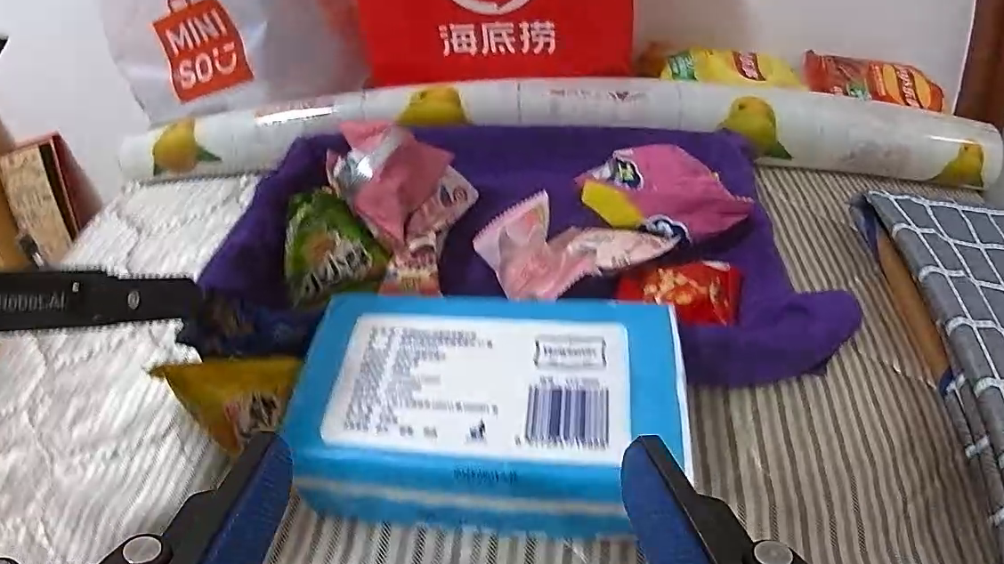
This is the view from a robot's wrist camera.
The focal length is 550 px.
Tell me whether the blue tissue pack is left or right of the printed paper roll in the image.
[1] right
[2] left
2
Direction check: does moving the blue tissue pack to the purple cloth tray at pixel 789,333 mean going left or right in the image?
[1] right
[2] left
1
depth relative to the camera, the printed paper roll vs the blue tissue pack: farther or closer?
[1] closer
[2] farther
2
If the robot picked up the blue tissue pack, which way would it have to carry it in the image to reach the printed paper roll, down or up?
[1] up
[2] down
1
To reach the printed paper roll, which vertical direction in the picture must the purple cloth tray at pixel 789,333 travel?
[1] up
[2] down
1
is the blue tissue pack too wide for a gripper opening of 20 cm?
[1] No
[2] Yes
1
